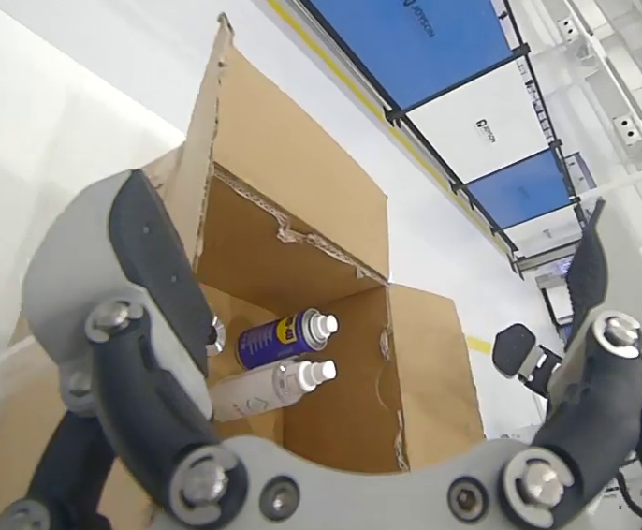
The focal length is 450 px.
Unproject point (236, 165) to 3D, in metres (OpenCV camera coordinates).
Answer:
(-0.069, -0.081, 0.368)

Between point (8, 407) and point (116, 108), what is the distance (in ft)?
1.012

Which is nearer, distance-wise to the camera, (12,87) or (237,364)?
(12,87)

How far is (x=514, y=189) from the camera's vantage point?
15.268 feet

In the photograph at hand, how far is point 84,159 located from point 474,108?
137.00 inches

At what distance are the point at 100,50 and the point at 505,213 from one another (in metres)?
4.807

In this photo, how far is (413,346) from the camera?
0.539 metres

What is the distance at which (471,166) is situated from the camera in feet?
13.655

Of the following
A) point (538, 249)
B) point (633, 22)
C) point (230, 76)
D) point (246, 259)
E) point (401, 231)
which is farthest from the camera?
point (633, 22)

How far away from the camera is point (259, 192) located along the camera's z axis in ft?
1.276

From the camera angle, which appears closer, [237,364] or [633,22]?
[237,364]

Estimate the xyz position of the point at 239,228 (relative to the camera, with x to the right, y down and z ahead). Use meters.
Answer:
(-0.077, -0.035, 0.440)

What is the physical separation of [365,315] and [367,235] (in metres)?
0.096

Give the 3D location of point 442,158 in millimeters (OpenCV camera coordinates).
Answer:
(1128, -976, 3997)

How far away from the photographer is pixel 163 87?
4.806 ft

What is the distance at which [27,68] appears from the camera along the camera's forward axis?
41.6 centimetres

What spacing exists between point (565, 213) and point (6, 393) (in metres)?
6.086

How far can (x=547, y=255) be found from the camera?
6.192 m

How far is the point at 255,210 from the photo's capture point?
0.411 meters

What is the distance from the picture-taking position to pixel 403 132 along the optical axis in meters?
3.569

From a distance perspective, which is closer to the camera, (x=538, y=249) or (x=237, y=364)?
(x=237, y=364)

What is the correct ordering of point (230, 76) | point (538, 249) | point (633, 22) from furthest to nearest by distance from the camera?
1. point (633, 22)
2. point (538, 249)
3. point (230, 76)

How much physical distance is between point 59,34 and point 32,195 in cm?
107.2
